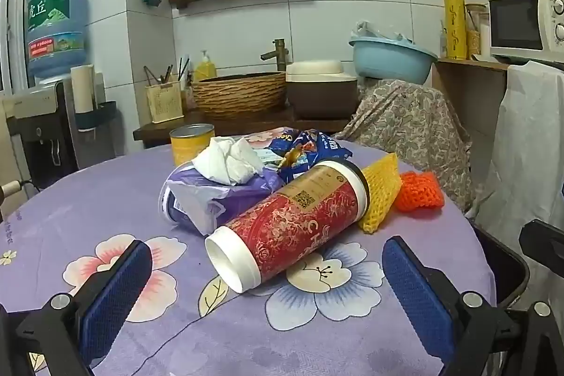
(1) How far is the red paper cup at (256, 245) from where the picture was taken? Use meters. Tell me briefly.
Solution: The camera sees the red paper cup at (256, 245) at a depth of 0.239 meters.
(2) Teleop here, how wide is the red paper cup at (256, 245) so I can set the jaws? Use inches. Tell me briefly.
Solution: The red paper cup at (256, 245) has a width of 2.7 inches.
